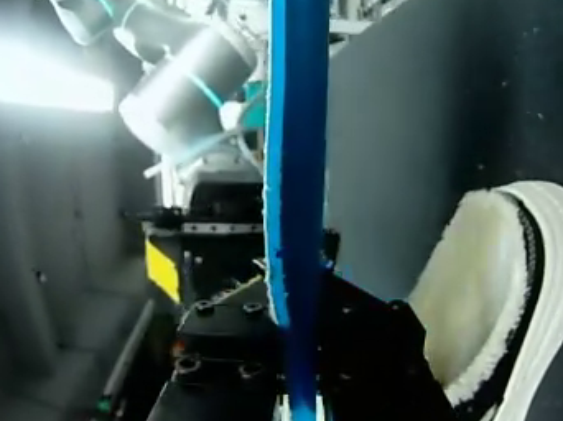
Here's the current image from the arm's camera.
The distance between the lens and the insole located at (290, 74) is 0.058 meters.
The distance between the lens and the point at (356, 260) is 0.517 meters.
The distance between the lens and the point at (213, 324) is 0.085 meters.
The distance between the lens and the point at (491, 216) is 0.136 meters.
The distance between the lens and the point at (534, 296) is 0.115 meters.
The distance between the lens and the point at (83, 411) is 2.592 meters.
